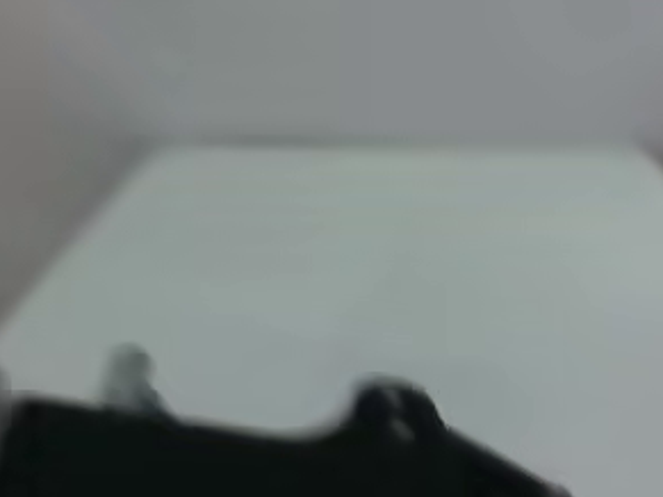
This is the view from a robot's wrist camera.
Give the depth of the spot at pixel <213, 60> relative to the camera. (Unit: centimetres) Approximately 70 cm.
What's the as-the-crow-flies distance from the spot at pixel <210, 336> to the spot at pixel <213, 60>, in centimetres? Around 14 cm.
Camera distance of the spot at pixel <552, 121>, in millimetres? Roughly 586 mm from the viewpoint.
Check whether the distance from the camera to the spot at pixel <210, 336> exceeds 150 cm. No.
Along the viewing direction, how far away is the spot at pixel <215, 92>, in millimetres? Roughly 723 mm from the viewpoint.
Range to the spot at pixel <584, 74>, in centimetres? The spot at pixel <584, 74> sits about 55 cm away.
